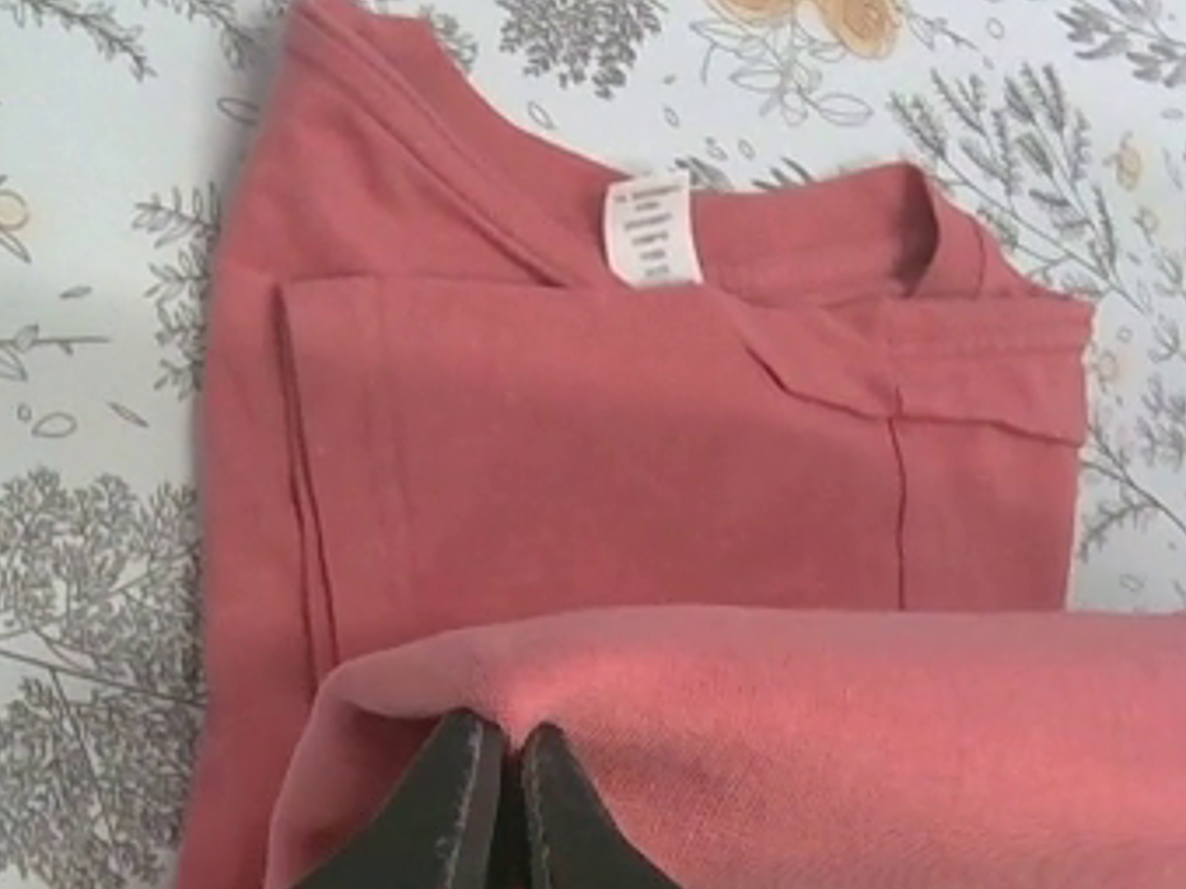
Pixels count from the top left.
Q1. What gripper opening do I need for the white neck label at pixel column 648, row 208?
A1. 2.3 centimeters

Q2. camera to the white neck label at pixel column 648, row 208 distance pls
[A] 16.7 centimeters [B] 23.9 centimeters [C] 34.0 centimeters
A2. C

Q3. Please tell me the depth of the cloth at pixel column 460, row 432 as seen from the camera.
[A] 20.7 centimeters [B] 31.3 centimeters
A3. B

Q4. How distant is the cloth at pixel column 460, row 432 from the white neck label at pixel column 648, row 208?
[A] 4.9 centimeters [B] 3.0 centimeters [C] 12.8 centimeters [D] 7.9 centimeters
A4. D

